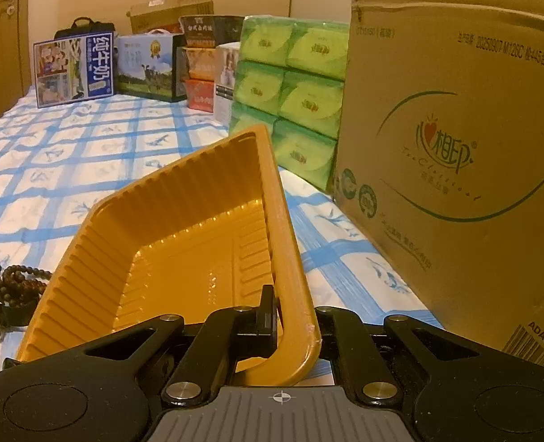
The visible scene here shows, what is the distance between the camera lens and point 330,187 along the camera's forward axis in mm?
488

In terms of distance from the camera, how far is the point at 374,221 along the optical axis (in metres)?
0.382

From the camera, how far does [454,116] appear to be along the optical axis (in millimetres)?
230

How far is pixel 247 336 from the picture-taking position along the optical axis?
0.092 metres

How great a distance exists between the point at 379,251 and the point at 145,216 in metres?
0.261

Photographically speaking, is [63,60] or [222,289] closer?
[222,289]

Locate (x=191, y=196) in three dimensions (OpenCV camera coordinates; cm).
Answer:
(-7.6, -2.3, 31.0)

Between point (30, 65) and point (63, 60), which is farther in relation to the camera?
point (30, 65)

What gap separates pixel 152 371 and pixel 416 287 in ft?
1.003

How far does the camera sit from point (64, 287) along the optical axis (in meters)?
0.210

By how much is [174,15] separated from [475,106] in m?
1.603

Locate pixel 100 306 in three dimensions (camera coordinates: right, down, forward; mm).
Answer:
(-136, 68, 235)

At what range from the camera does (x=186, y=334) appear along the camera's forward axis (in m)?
0.088

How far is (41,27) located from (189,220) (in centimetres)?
192.3

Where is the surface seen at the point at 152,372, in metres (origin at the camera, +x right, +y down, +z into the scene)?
(-0.027, 0.035, 0.068)

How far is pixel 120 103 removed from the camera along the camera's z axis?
0.885 metres

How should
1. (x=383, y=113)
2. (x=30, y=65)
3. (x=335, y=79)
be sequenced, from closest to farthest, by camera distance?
1. (x=383, y=113)
2. (x=335, y=79)
3. (x=30, y=65)

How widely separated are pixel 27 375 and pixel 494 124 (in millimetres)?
272

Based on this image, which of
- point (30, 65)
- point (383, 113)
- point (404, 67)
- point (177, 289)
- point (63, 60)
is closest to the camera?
point (177, 289)

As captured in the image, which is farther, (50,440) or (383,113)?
(383,113)

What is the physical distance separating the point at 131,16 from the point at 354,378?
1.771 metres

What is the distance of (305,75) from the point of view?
469 millimetres

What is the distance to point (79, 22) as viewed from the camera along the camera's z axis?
134.9 centimetres
